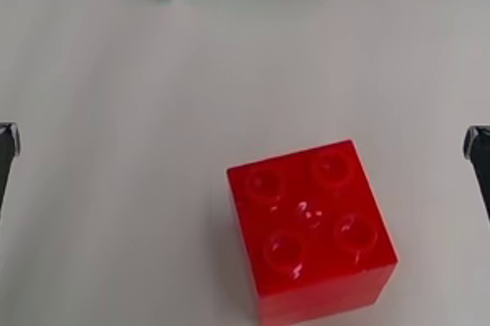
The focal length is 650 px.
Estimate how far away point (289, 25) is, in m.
0.21
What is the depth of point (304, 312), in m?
0.15
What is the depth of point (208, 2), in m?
0.22
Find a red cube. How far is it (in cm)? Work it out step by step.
Pixel: (322, 259)
Opposite edges: (247, 249), (380, 217)
Apparent size = sqrt((380 - 247)^2 + (249 - 217)^2) = 137 px
Physical size: about 2.8 cm
Depth = focal length * physical size / apparent size = 650 * 2.8 / 137 = 13.3 cm
